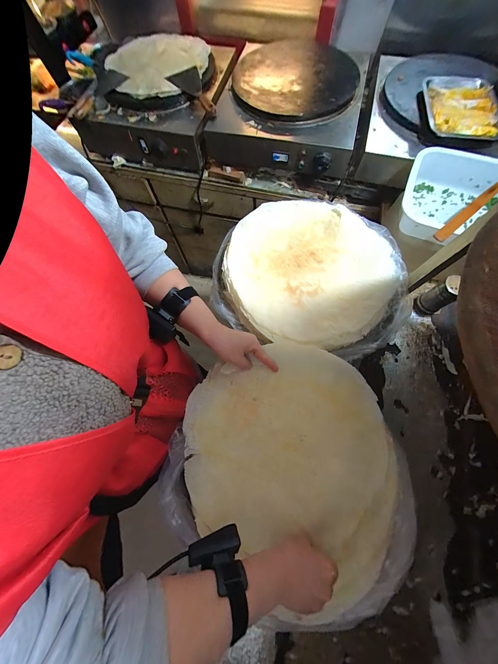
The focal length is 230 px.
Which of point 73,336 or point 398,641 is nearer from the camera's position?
point 73,336

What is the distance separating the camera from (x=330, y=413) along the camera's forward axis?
42.0cm

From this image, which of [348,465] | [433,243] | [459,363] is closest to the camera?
[348,465]

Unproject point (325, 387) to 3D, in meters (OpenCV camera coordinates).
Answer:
(0.143, 0.103, 0.425)

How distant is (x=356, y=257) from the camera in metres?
0.512

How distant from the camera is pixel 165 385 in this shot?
36.3 centimetres

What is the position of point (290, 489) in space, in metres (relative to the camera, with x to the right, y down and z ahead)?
(0.071, 0.271, 0.392)

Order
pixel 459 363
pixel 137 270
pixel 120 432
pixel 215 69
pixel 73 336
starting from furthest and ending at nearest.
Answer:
pixel 215 69 → pixel 459 363 → pixel 137 270 → pixel 120 432 → pixel 73 336

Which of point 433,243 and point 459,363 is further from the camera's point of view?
point 433,243

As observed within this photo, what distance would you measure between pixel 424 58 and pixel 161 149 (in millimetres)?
811

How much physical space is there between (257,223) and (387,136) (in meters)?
0.484

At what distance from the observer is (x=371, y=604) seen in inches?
13.38

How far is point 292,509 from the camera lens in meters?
0.380

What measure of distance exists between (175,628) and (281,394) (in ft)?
0.998

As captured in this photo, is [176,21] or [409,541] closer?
[409,541]

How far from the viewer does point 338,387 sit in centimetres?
42.0

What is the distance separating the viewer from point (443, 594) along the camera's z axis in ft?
1.300

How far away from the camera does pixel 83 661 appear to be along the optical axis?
17.4 cm

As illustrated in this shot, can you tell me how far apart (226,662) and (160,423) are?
1.375ft

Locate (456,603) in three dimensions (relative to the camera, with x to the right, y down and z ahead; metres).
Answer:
(0.356, 0.465, 0.391)

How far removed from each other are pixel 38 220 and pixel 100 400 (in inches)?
5.83

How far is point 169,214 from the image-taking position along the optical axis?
3.283ft

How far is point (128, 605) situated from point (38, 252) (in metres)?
0.321
